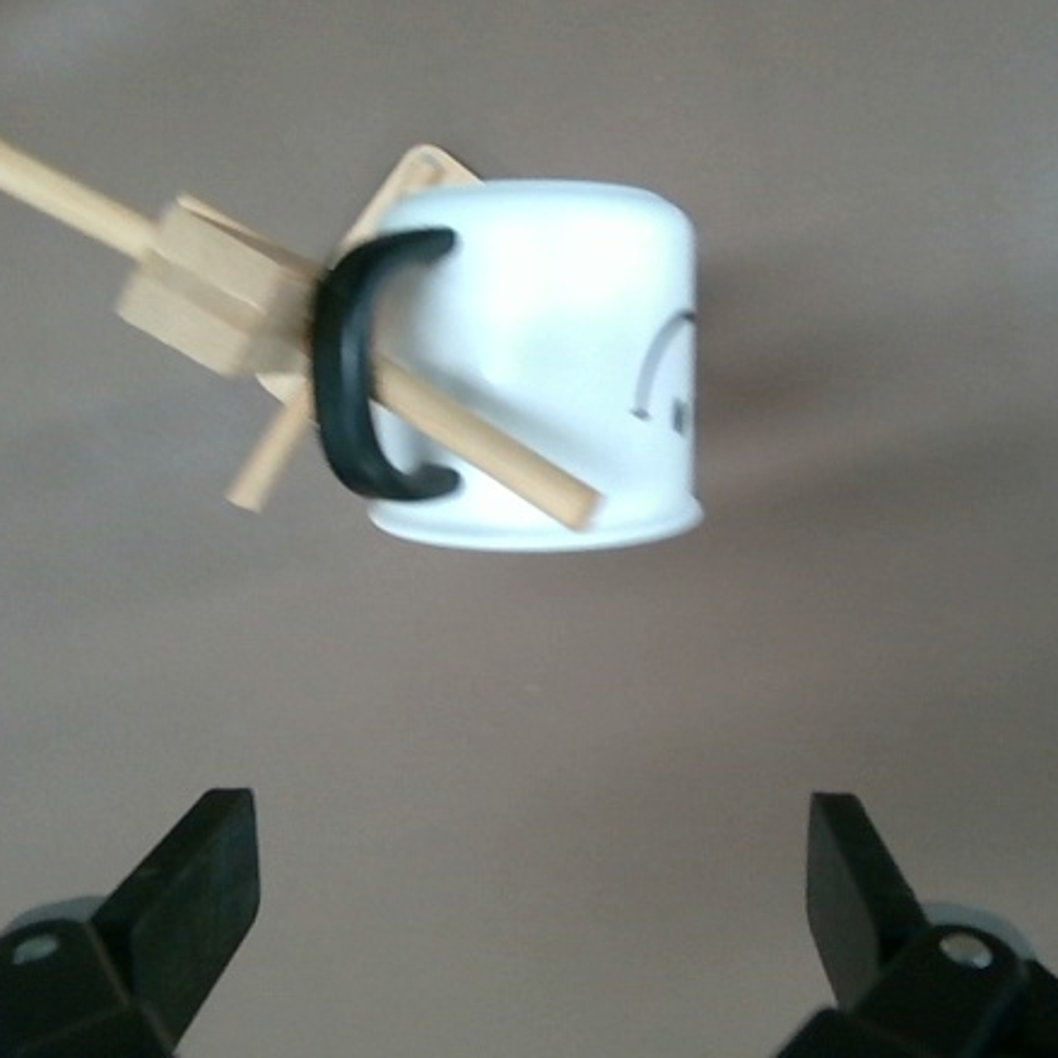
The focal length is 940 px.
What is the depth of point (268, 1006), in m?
0.565
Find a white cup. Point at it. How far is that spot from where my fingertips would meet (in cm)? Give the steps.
Where the fingertips would meet: pixel (534, 843), depth ≈ 16.4 cm
White cup: pixel (550, 321), depth ≈ 22.9 cm
Forward = object depth − fingertip depth = 22.9 − 16.4 = 6.5 cm
Right of the fingertips ≈ 0.0 cm
Down from the fingertips ≈ -10.3 cm
Straight-line distance = √(forward² + right² + down²) = √(6.5² + 0.0² + (-10.3)²) = 12.2 cm
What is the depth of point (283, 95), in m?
0.505
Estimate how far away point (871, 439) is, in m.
0.524
